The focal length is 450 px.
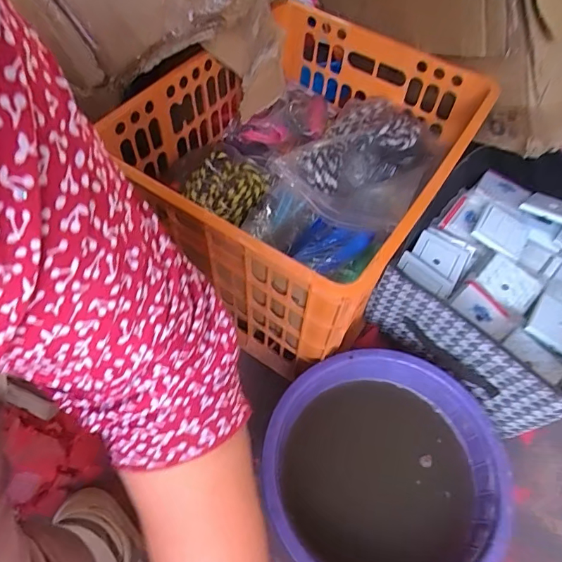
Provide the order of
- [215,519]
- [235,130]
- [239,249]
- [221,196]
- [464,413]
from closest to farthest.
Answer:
1. [215,519]
2. [239,249]
3. [464,413]
4. [221,196]
5. [235,130]

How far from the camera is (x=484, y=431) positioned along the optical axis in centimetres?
58.9

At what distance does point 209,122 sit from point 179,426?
0.62m

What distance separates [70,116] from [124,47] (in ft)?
2.05

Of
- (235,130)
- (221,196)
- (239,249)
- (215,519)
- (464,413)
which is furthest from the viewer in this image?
(235,130)

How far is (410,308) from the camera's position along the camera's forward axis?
2.077 ft

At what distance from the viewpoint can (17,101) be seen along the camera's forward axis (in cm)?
14.2

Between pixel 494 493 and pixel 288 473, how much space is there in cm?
24.8

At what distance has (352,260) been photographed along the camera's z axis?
63.3cm

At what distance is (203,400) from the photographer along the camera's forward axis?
0.867ft

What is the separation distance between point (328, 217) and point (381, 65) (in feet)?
0.95

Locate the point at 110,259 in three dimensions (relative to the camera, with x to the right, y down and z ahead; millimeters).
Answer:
(-72, -9, 192)

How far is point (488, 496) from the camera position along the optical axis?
1.801ft

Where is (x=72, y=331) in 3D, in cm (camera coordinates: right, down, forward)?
(-8.9, 2.2, 19.5)

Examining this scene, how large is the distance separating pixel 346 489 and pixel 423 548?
0.351 ft

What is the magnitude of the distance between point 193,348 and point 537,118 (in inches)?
24.91

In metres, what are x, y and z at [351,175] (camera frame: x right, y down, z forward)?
(0.107, -0.162, 0.696)

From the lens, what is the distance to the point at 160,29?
0.68 m

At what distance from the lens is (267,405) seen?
27.92 inches

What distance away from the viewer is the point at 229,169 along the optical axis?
0.72 m

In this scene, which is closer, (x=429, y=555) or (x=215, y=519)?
(x=215, y=519)

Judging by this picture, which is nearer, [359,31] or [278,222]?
[278,222]
